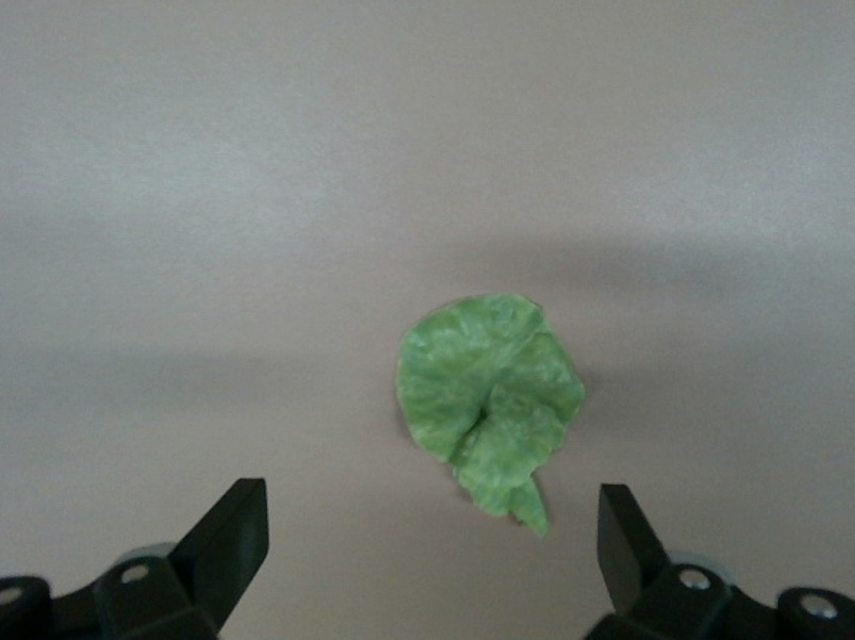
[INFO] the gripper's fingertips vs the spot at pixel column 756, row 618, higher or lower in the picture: higher
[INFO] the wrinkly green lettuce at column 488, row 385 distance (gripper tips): 174mm
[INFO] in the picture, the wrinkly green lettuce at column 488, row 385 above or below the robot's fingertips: above
